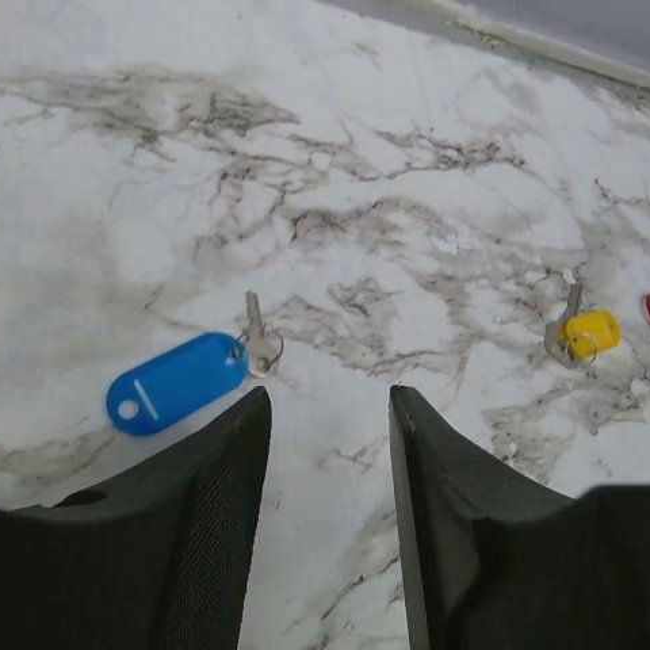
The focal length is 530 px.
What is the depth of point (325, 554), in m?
0.187
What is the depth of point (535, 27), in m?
0.358
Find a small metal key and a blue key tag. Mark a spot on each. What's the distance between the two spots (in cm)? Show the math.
Small metal key: at (257, 345), depth: about 19.7 cm
Blue key tag: at (175, 383), depth: about 17.5 cm
Gap across the image: about 2.6 cm
Depth gap = 19.7 - 17.5 = 2.2 cm
Straight-line distance = sqrt(gap across the image^2 + depth gap^2) = sqrt(2.6^2 + 2.2^2) = 3.4 cm
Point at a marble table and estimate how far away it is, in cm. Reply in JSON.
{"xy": [80, 163], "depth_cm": 18.4}
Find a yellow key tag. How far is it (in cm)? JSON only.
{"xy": [588, 332], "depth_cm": 28.0}
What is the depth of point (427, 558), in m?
0.078
